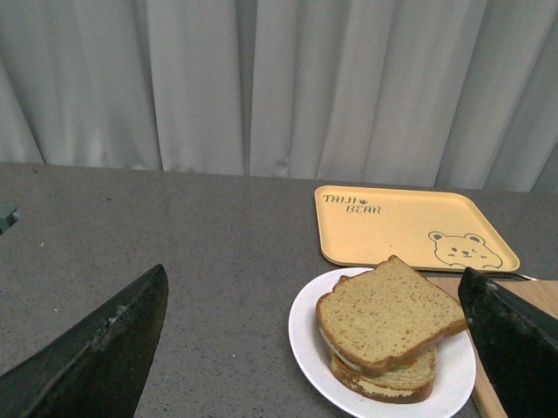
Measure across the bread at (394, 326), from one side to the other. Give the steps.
Physical span ≈ 10.9 cm
Opposite edges: (363, 273), (413, 358)
Span in pixels = √((413 - 363)² + (358 - 273)²) = 99 px
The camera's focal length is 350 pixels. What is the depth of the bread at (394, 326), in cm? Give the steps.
Distance from the camera = focal length × physical span / span in pixels = 350 × 10.9 / 99 = 38.5 cm
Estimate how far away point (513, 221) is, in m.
0.65
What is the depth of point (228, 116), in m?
0.67
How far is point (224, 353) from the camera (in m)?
0.39
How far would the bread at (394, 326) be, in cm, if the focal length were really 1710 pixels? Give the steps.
Distance from the camera = focal length × physical span / span in pixels = 1710 × 10.9 / 99 = 188.3 cm
